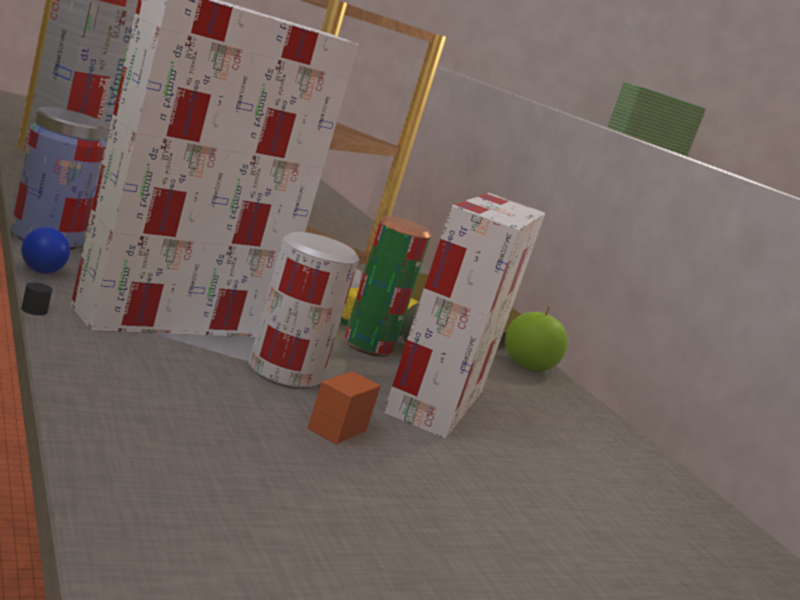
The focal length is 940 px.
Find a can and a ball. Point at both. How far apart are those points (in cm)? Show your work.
Can: at (303, 310), depth ~ 77.1 cm
Ball: at (45, 250), depth ~ 85.3 cm
Difference across the image ~ 24.9 cm
Depth difference = 85.3 - 77.1 = 8.2 cm
Distance = sqrt(difference across the image**2 + depth difference**2) = sqrt(24.9**2 + 8.2**2) = 26.2 cm
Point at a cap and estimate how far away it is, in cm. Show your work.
Pixel: (36, 299)
Edges: (33, 314), (40, 283)
Apparent size = sqrt((40 - 33)**2 + (314 - 283)**2) = 32 px
Real size ~ 2.7 cm
Distance from the camera = focal length * real size / apparent size = 940 * 2.7 / 32 = 79.3 cm
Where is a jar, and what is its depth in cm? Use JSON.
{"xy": [59, 174], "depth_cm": 91.7}
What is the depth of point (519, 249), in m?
0.80
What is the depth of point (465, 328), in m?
0.77
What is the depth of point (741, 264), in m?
1.13
